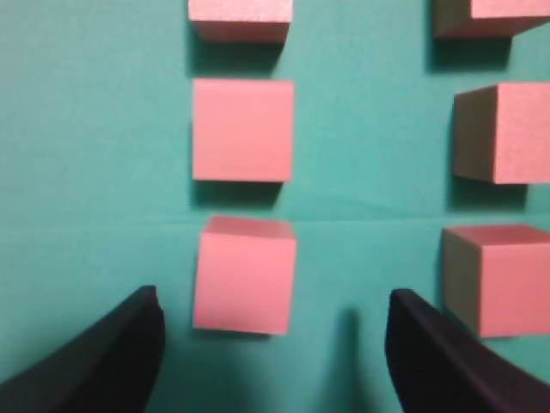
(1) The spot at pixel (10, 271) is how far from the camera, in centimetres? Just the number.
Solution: 16.0
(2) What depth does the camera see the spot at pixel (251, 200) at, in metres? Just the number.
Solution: 0.159
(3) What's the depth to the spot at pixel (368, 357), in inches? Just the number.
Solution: 6.6
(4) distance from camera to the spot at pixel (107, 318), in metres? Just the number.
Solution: 0.094
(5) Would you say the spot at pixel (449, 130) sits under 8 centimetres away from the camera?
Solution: No
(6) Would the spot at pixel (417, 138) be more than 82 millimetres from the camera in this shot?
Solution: Yes
